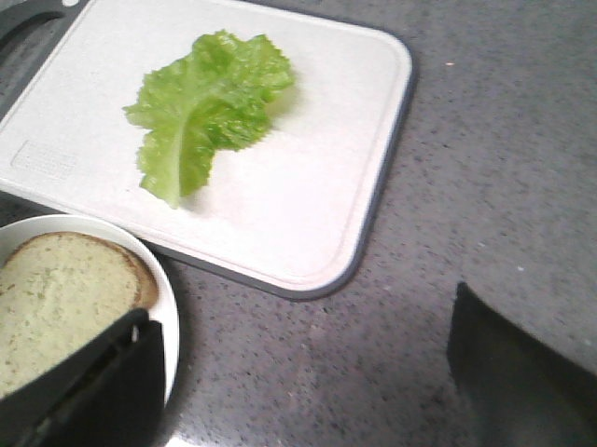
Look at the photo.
[request] Is the lettuce at (x=200, y=106)'s center x pixel coordinate greater than the bread at (x=69, y=283)'s?
[reply] yes
[request] With pixel columns counted from the left edge, is the lettuce at (x=200, y=106)'s column minus the centre column negative or positive?
[reply] negative
